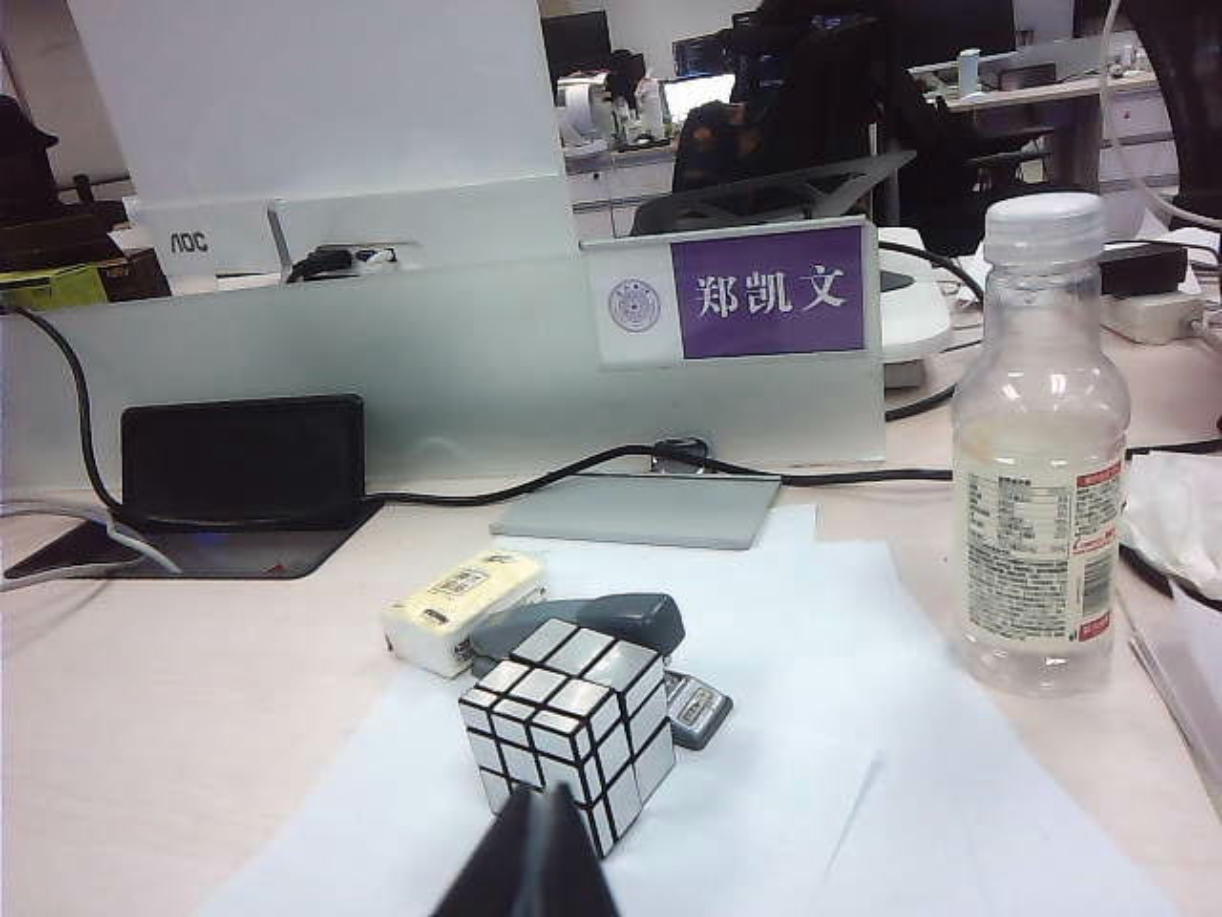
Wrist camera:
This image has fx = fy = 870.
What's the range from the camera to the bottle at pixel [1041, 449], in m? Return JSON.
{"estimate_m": 0.333}
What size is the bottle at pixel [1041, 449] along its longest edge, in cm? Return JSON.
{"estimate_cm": 20.5}
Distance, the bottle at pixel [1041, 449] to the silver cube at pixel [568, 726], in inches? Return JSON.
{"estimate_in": 8.1}
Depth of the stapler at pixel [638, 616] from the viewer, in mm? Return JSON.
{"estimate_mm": 371}
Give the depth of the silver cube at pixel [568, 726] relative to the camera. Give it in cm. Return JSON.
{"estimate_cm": 30.7}
